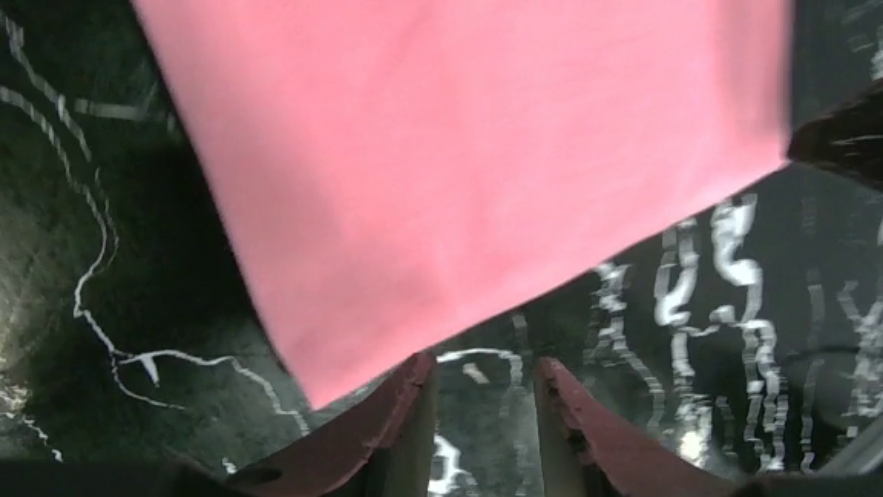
Straight-line range from the fingertips to the pink cloth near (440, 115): 0.075 m.
